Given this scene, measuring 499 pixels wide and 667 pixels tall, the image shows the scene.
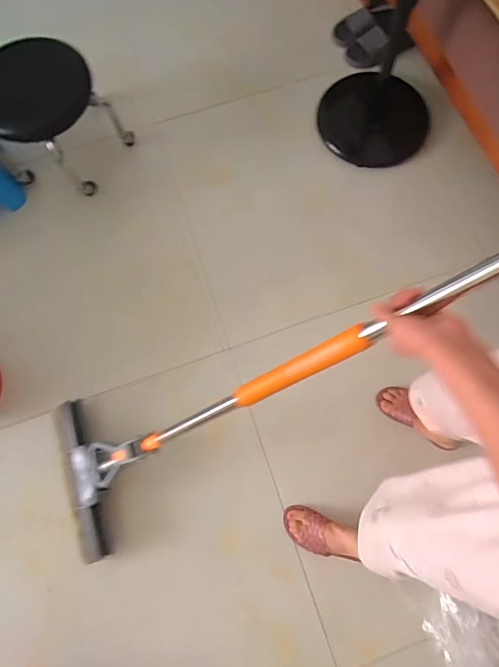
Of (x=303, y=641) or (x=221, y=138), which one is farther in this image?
(x=221, y=138)

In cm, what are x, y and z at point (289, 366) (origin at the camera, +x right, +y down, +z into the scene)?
(5.7, 4.3, 61.0)

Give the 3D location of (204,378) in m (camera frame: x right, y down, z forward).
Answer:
(-0.115, 0.110, 1.147)

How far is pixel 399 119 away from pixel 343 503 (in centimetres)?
107.2

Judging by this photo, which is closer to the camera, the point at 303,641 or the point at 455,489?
the point at 455,489

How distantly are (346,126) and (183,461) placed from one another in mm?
1023

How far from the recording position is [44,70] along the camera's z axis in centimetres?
106.2

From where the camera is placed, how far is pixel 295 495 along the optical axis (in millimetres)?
1107

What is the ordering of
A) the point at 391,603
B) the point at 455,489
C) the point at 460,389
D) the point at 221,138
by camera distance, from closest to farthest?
the point at 460,389
the point at 455,489
the point at 391,603
the point at 221,138

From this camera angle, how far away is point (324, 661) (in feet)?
3.374

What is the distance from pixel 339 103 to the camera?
3.815ft

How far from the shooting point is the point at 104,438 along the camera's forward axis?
3.525 ft

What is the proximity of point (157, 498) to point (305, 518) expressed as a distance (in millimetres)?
352

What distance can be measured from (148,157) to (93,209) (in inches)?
8.99

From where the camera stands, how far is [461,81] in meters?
1.171

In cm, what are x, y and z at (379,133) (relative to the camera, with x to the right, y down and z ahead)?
(38.4, -59.1, 122.9)

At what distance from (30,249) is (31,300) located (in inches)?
5.57

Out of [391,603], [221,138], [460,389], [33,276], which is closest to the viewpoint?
[460,389]

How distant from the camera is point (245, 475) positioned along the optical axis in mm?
1096

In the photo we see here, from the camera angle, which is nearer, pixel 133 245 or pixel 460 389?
pixel 460 389

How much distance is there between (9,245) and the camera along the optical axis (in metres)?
1.193

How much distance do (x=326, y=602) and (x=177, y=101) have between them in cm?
142.4

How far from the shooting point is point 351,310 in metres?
1.161
